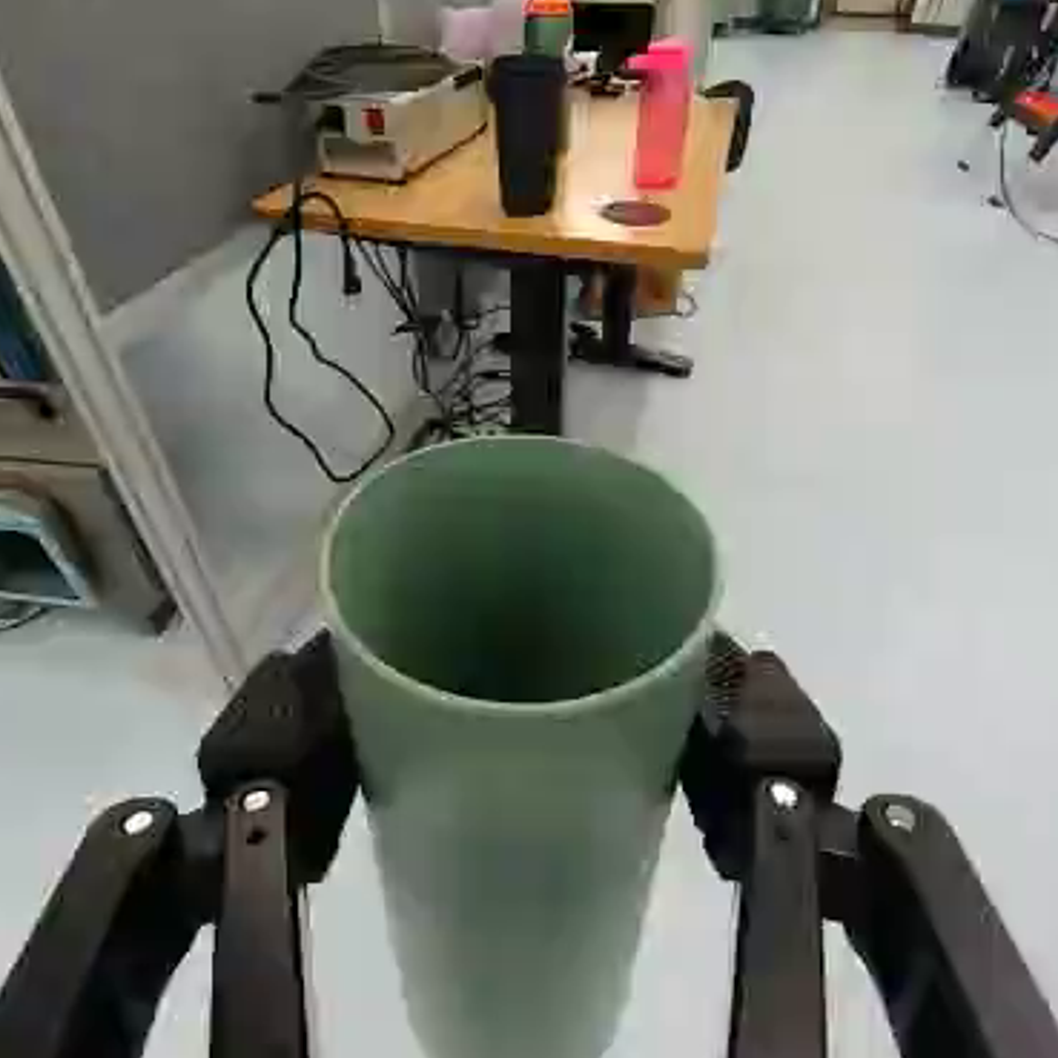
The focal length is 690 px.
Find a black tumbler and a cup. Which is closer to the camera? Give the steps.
Black tumbler: at (529, 84), depth ~ 77.8 cm
Cup: at (520, 586), depth ~ 17.2 cm
Depths: 17.2 < 77.8
Answer: cup
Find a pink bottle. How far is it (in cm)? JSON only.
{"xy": [666, 156], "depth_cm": 95.5}
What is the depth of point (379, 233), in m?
0.883
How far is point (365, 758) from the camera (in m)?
0.124
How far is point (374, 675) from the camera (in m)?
0.109
